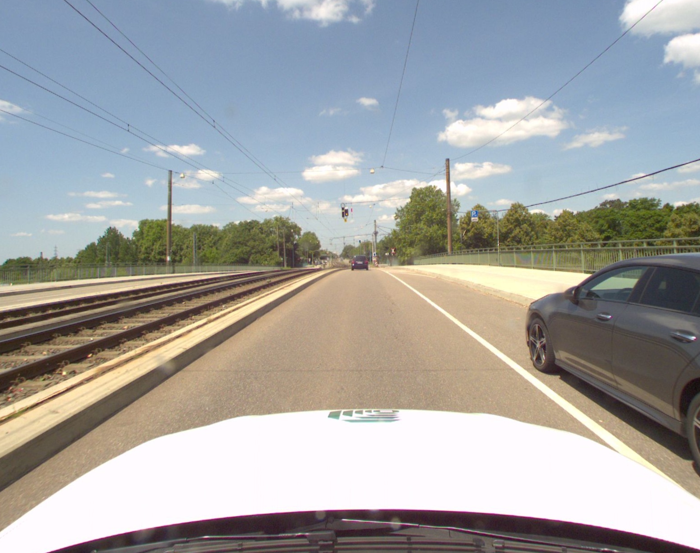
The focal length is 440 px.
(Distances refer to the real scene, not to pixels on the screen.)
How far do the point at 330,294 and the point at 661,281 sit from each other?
1224cm

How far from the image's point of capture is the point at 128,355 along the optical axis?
5.74 metres

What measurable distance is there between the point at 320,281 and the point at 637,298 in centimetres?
1932

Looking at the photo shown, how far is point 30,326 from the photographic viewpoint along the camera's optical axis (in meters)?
8.11

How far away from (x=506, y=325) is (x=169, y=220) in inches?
1830

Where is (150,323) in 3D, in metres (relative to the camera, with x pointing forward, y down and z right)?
(7.83, 0.80, -3.51)

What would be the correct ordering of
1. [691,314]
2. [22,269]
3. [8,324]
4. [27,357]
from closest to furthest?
[691,314]
[27,357]
[8,324]
[22,269]

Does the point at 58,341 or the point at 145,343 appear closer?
the point at 145,343

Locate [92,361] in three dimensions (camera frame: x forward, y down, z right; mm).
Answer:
(5848, 1082, -3340)

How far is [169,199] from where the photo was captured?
4808cm

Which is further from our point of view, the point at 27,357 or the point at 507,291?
the point at 507,291

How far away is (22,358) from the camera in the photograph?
6.13 meters

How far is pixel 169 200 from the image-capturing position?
48.1 meters

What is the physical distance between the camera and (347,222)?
1847 inches

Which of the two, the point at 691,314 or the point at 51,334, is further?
the point at 51,334

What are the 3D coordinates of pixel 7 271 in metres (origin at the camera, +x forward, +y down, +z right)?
(26.17, -0.35, -20.15)

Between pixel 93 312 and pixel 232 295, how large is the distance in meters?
5.29

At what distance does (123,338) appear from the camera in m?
6.96

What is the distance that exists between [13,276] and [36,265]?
1932 mm

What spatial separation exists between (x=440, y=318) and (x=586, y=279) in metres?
4.99

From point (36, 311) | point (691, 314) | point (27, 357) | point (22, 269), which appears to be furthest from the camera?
point (22, 269)

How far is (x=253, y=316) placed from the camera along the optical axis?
961 cm

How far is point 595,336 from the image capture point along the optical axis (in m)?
3.99
